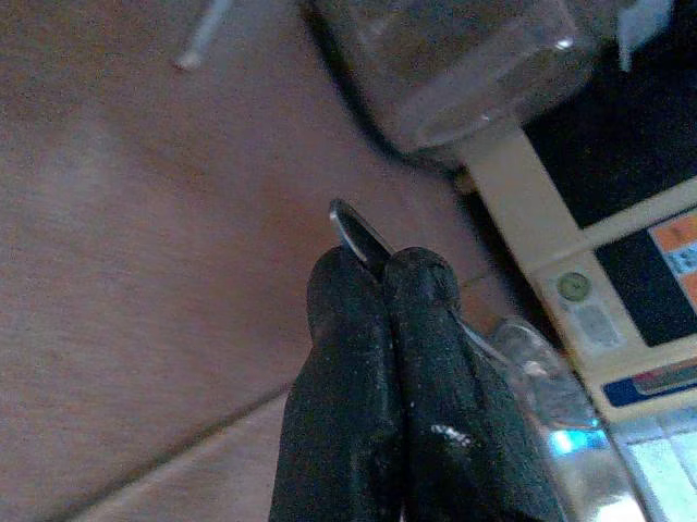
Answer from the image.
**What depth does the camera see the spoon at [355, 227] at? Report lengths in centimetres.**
11.3 centimetres

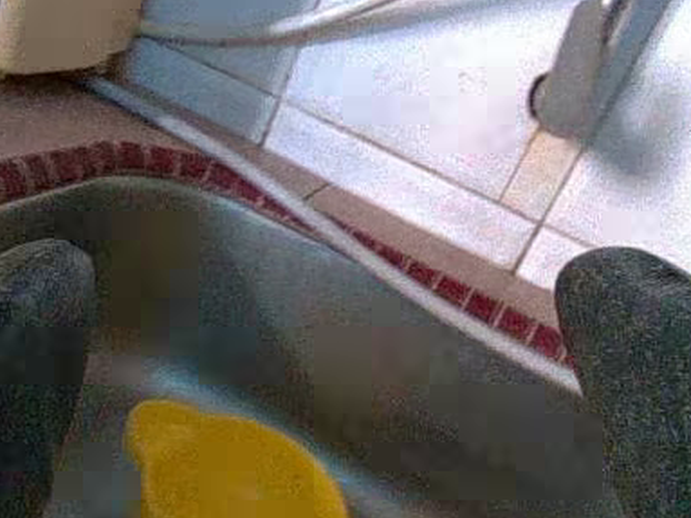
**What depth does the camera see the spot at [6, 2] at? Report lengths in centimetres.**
34.1 centimetres

